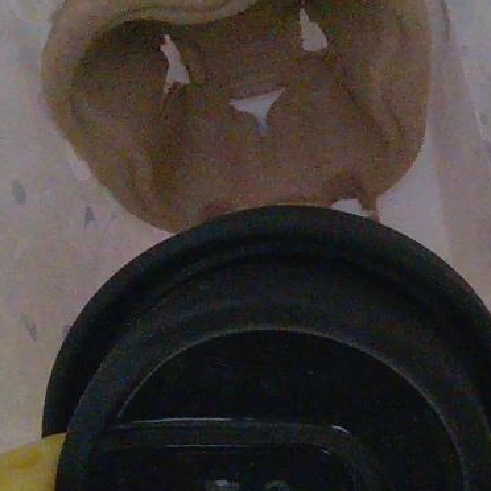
[INFO] sideways move to the moulded pulp cup carrier at <240, 103>: 1.6 cm left.
[INFO] left-right and up-down from the gripper axis to the takeout coffee at <285, 407>: 0.0 cm left and 2.0 cm up.
[INFO] viewer distance to the moulded pulp cup carrier at <240, 103>: 18.1 cm.
